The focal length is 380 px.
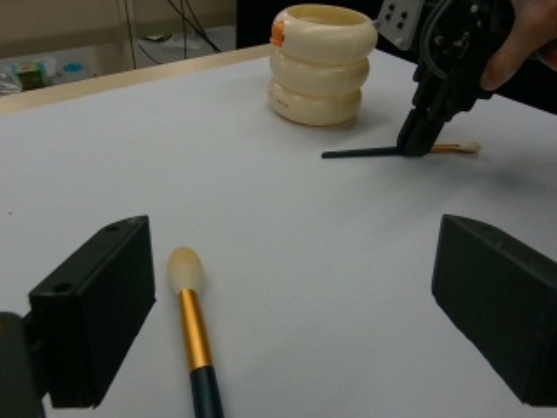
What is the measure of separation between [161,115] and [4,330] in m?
0.37

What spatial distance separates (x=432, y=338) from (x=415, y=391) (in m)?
0.04

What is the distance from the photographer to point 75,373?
0.07 meters

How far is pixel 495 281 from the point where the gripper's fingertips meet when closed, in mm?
52

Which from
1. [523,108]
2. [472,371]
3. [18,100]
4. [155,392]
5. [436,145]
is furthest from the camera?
[523,108]

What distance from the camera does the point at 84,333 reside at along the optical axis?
0.07 metres

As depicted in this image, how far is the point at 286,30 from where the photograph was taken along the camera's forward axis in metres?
0.35

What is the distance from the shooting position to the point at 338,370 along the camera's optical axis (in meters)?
0.20

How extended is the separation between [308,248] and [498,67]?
0.19m

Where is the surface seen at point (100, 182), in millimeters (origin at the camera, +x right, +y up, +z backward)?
(-146, 22, -303)

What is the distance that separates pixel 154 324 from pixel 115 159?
17.9 cm

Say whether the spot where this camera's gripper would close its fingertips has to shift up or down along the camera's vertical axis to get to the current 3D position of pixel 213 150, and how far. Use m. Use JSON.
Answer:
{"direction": "up", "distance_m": 0.062}

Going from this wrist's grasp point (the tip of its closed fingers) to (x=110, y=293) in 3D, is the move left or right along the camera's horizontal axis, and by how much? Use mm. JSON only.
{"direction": "left", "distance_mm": 39}

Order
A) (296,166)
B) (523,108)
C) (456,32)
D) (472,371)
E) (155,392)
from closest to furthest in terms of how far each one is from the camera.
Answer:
(155,392), (472,371), (456,32), (296,166), (523,108)

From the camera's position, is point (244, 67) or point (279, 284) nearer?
point (279, 284)

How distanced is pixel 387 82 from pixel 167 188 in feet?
1.17

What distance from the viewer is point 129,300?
0.275 ft

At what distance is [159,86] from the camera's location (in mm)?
459

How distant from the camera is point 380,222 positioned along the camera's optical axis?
294 millimetres

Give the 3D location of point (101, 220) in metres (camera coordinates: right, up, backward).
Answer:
(-0.128, -0.008, -0.268)

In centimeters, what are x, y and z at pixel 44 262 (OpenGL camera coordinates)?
(-14.9, -3.4, -23.4)

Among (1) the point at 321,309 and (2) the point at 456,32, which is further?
(2) the point at 456,32

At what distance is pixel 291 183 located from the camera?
0.32 metres

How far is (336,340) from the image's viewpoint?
21.1 centimetres

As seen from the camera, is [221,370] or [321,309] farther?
[321,309]

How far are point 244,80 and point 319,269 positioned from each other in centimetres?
32.1

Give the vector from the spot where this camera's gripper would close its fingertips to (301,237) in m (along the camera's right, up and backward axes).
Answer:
(0.011, -0.013, -0.159)
